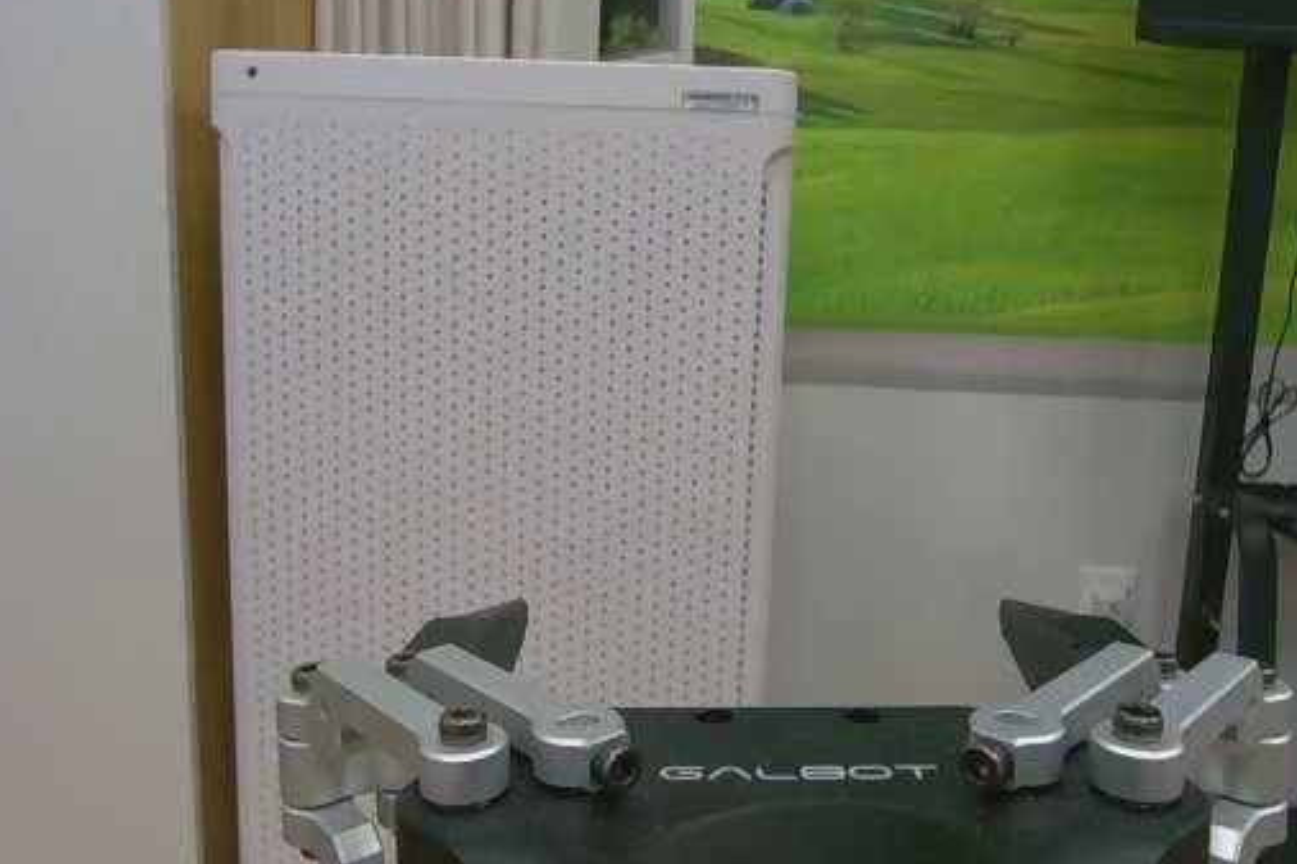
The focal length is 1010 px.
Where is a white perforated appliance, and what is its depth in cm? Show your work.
Location: (508, 270)
Opposite edges: (231, 520), (770, 520)
Size in the image = 770 - 231 = 539 px
Physical size ~ 55.2 cm
Depth = focal length * physical size / size in the image = 1010 * 55.2 / 539 = 103.4 cm
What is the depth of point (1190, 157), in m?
1.421
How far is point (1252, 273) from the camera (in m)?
1.304
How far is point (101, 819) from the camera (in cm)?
112.7
